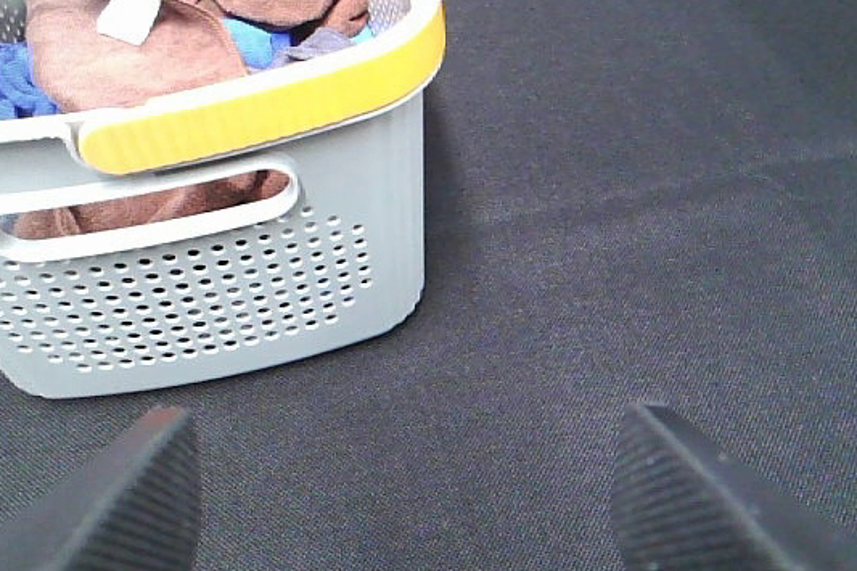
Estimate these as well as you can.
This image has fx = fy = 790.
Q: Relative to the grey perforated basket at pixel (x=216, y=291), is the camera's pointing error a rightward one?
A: Yes
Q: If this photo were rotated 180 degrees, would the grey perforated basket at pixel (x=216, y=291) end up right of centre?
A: Yes
